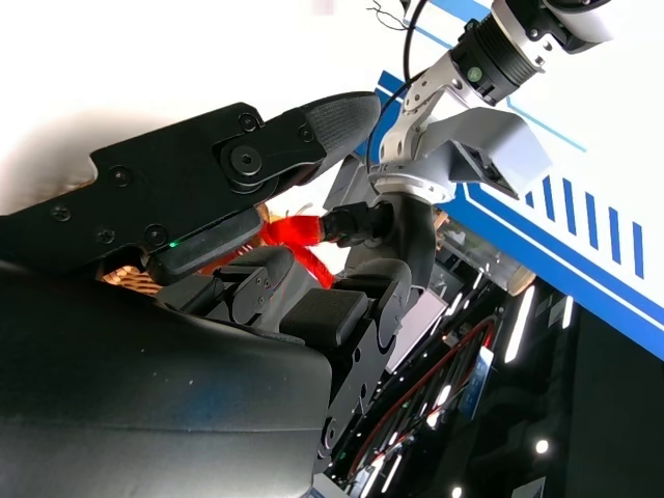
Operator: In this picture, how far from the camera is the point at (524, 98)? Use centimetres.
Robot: Looks like 85.7 centimetres.
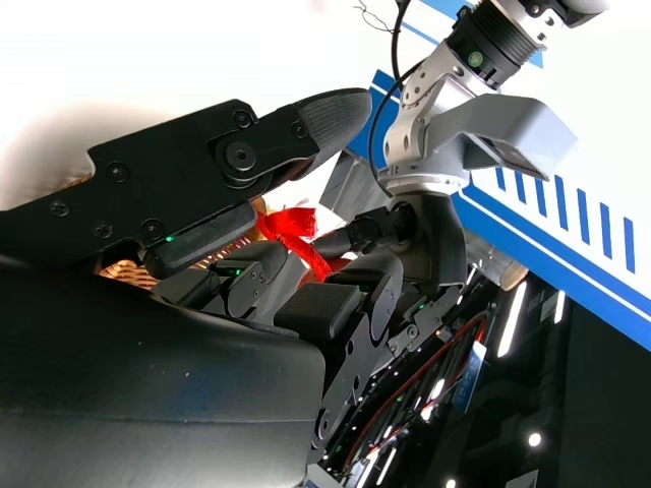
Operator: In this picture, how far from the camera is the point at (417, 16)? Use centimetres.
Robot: Looks like 85.6 centimetres.
